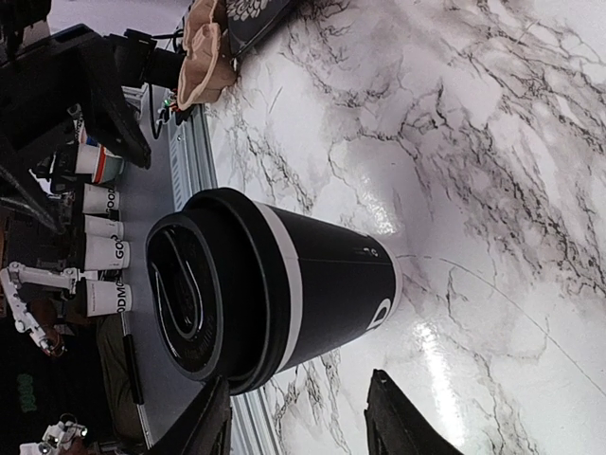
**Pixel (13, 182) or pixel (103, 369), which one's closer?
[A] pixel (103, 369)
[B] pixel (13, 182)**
B

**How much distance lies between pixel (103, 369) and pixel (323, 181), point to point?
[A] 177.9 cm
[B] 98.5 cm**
B

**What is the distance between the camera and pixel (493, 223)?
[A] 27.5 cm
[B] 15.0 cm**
B

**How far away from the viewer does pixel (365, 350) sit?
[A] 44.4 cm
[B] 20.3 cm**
B

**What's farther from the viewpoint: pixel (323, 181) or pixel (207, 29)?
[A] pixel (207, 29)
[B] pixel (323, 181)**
A

